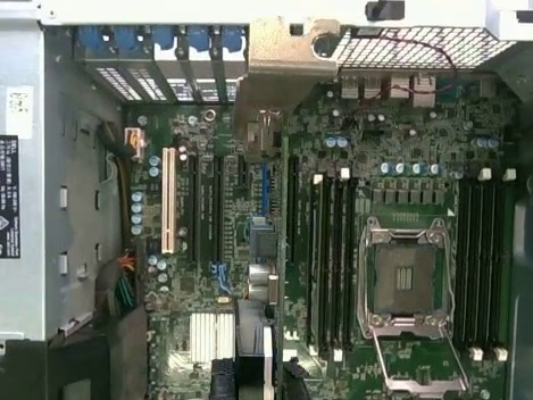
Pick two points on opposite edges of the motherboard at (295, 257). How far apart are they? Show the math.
Real size ≈ 31.2 cm
Edges: (136, 257), (510, 257)
Apparent size = 510 − 136 = 374 px
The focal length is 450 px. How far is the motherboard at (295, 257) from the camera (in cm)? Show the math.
Depth = focal length × real size / apparent size = 450 × 31.2 / 374 = 37.5 cm
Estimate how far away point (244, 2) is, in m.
0.221
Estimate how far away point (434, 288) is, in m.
0.375
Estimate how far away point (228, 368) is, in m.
0.141
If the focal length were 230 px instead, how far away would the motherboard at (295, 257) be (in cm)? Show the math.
Depth = focal length × real size / apparent size = 230 × 31.2 / 374 = 19.2 cm
